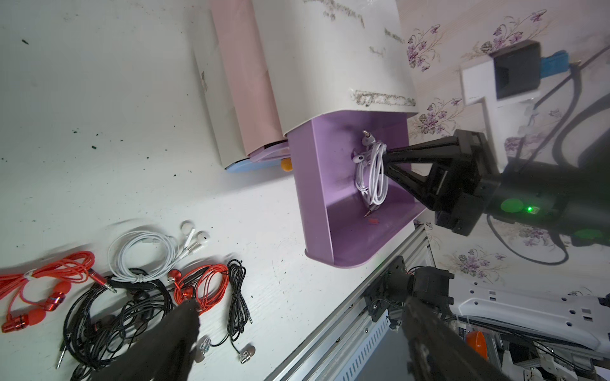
| measured depth of the wired earphones at (x=372, y=177) | 11.2 inches |
| the wired earphones at (x=372, y=177) left/right from fingers | Right: 3.8 inches |
